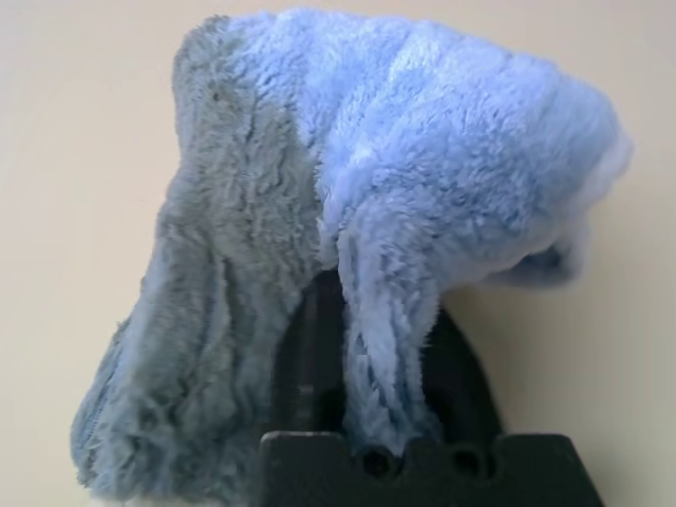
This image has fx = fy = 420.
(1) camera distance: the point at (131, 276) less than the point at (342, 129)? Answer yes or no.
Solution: no
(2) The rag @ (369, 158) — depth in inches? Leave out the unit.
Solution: 3.6
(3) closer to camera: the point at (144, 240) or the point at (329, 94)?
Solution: point at (329, 94)
